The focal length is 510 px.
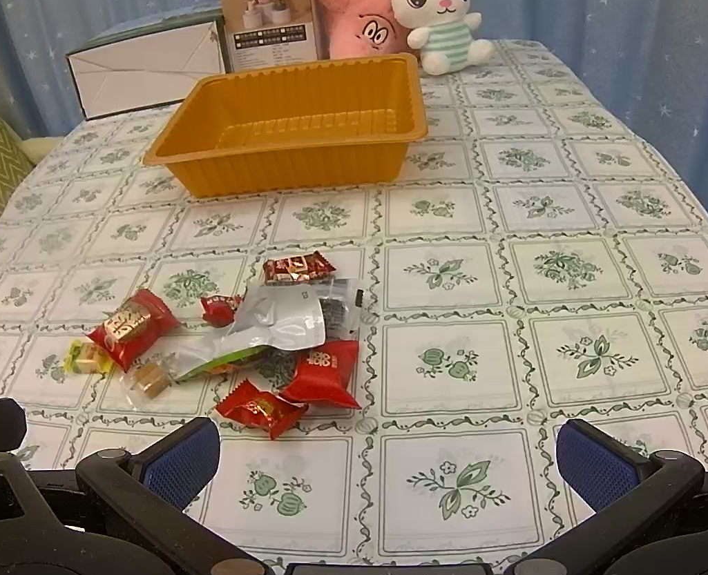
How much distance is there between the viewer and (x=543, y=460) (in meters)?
0.262

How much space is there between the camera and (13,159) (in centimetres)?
117.7

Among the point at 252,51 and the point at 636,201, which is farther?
the point at 252,51

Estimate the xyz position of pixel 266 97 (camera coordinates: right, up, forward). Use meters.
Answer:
(-0.110, 0.234, 0.603)

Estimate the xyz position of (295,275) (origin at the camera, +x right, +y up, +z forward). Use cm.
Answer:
(-4.3, 0.9, 38.1)

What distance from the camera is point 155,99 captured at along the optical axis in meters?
0.737

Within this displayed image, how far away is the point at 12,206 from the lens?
22.45 inches

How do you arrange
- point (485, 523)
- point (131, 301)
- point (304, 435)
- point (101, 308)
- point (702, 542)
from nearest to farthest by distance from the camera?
point (702, 542) → point (485, 523) → point (304, 435) → point (131, 301) → point (101, 308)

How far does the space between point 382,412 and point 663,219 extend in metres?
0.313

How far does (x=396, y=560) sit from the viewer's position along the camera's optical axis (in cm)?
23.4

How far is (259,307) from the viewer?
344 millimetres

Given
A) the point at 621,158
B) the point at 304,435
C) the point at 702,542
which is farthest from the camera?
the point at 621,158

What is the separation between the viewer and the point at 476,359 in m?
0.323

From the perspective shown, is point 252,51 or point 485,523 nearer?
point 485,523

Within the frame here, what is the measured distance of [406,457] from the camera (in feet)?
0.914

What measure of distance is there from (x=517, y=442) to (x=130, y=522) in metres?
0.249

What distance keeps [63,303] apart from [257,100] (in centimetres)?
33.9

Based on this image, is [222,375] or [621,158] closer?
[222,375]

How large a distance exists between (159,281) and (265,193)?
0.469 feet

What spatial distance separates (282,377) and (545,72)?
60.8cm

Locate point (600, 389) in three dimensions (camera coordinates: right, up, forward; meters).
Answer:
(0.153, -0.063, 0.291)

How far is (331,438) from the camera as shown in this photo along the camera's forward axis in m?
0.294

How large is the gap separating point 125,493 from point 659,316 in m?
0.360
